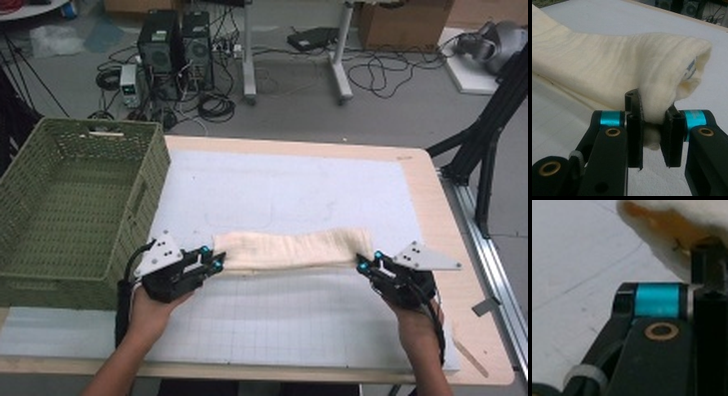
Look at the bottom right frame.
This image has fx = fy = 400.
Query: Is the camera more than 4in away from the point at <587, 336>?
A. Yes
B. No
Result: A. Yes
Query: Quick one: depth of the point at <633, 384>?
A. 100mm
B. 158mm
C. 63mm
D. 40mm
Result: C. 63mm
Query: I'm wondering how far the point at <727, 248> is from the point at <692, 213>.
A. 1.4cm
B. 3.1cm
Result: A. 1.4cm
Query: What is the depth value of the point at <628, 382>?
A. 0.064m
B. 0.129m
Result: A. 0.064m
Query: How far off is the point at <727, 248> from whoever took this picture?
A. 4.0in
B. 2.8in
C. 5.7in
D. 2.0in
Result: A. 4.0in
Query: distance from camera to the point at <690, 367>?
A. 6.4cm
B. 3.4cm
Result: A. 6.4cm
